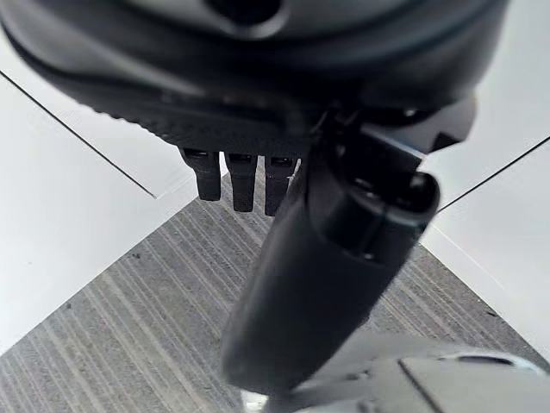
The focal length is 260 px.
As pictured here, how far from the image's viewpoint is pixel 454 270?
609 mm

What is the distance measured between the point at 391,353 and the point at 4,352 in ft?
2.880

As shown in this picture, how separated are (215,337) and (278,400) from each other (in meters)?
0.568

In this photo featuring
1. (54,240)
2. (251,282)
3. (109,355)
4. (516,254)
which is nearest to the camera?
(251,282)

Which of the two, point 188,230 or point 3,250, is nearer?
point 3,250

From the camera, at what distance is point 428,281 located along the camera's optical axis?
625 mm

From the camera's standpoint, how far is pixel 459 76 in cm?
4.7

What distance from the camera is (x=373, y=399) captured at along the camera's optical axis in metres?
0.074

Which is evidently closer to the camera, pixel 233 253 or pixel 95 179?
pixel 95 179

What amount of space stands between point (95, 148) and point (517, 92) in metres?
0.564

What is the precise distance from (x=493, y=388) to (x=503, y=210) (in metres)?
0.433

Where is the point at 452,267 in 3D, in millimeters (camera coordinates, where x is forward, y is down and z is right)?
(611, 149, 432)

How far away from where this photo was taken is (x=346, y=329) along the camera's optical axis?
0.209 ft

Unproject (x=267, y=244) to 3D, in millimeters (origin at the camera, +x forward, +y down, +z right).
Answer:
(65, 10, -2)

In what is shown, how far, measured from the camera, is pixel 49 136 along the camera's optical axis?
0.365 meters

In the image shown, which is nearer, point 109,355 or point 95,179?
point 95,179

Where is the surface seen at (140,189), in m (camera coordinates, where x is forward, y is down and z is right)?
(0.565, -0.036, -0.281)

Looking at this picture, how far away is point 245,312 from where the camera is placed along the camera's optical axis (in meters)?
0.068

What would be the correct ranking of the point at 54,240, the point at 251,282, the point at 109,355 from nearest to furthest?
1. the point at 251,282
2. the point at 54,240
3. the point at 109,355

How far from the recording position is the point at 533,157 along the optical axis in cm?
30.0

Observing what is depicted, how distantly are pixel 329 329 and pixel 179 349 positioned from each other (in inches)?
25.00

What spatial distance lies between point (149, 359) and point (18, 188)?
422mm

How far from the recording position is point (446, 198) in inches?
18.36
